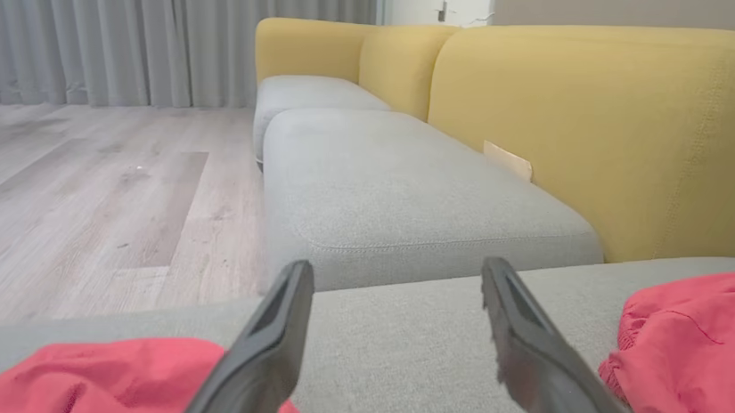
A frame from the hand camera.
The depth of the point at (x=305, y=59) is 275.8 cm.
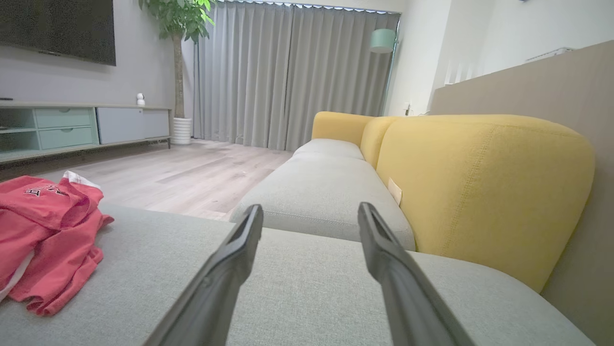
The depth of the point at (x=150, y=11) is 269.9 cm.
